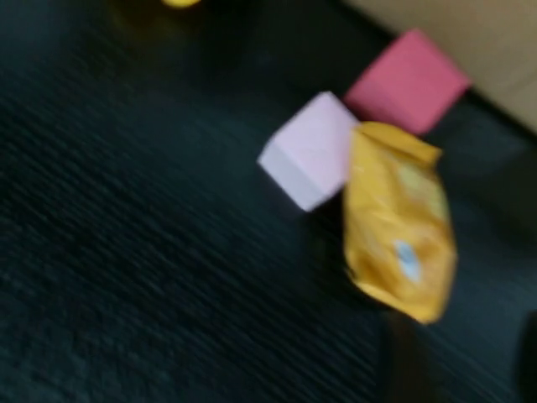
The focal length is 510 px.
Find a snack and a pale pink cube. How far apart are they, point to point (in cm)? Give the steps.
Snack: at (398, 222), depth ≈ 21.9 cm
Pale pink cube: at (310, 151), depth ≈ 22.9 cm
Difference across the image ≈ 4.9 cm
Depth difference = 22.9 - 21.9 = 1.0 cm
Distance = sqrt(difference across the image^2 + depth difference^2) = sqrt(4.9^2 + 1.0^2) = 5.0 cm
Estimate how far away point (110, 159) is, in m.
0.245
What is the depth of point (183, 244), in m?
0.243
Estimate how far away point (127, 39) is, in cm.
26.0
